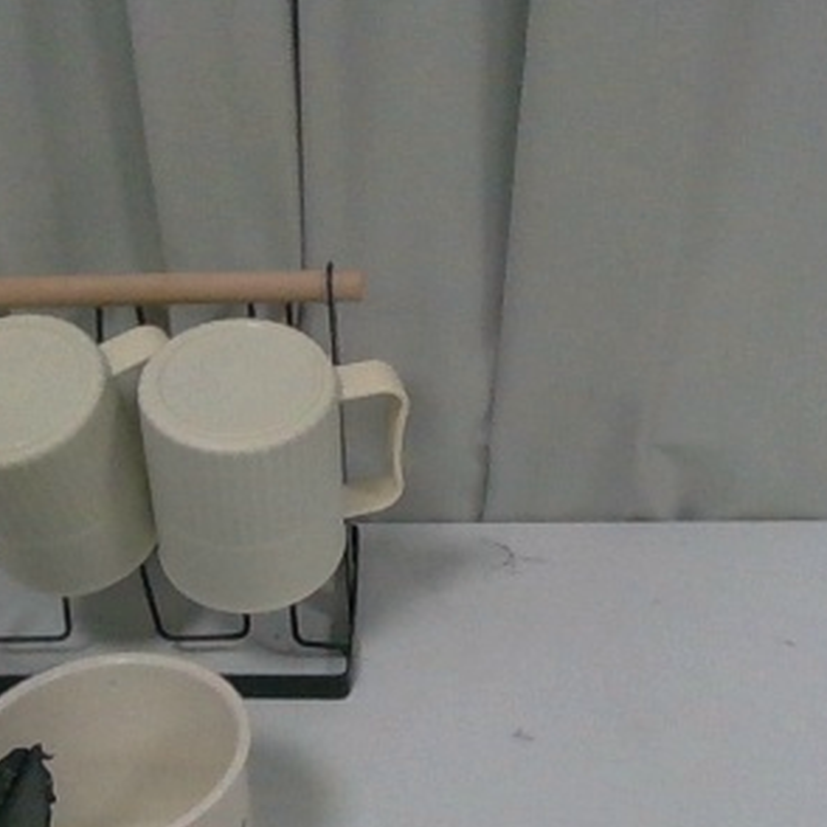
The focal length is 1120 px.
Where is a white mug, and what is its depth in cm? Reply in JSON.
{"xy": [240, 398], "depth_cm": 41.7}
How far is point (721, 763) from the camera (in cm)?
46.6
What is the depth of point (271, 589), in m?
0.46
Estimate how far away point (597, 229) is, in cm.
51.3
